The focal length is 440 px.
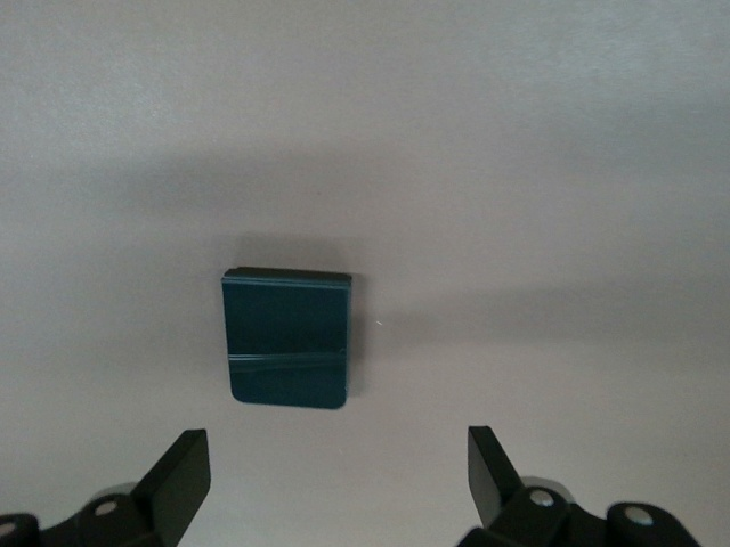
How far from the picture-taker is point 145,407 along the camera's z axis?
293mm

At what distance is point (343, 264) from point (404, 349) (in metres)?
0.064

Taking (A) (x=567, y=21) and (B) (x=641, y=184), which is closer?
(A) (x=567, y=21)

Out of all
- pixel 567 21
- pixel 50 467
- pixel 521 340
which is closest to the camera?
pixel 567 21

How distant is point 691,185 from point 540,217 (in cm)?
7.7

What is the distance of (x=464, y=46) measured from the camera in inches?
8.24

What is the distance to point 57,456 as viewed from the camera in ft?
1.026

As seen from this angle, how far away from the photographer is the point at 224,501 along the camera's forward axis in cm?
31.9

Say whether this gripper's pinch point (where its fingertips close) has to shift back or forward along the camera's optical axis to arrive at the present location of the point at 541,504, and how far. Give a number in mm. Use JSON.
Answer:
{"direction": "back", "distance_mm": 63}

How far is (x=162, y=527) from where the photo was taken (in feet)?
0.378

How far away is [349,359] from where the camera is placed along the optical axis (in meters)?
0.267

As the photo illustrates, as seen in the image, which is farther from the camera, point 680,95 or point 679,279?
point 679,279

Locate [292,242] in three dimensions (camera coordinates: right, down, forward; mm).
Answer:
(-42, -19, 248)

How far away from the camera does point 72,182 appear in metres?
0.243

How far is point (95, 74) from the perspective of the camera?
0.223m

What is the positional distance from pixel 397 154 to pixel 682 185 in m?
0.148

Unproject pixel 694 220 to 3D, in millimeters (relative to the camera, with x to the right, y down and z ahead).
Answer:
(172, -29, 231)

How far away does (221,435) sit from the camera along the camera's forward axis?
0.298 metres

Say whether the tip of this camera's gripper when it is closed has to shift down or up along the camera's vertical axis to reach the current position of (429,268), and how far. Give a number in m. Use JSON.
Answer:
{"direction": "up", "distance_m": 0.064}

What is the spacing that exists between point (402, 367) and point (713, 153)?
19.9cm

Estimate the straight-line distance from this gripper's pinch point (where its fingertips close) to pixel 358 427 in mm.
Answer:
132

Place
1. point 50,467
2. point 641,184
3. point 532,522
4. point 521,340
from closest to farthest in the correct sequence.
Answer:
point 532,522 → point 641,184 → point 521,340 → point 50,467

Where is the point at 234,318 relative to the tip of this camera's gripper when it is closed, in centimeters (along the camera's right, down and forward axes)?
(-6.4, -3.5, 8.4)

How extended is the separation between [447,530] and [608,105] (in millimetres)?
292

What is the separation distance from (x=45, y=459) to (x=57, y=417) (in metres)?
0.042

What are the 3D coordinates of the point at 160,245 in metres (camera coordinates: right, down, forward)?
(-0.119, -0.017, 0.253)

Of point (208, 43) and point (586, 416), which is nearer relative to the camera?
point (208, 43)
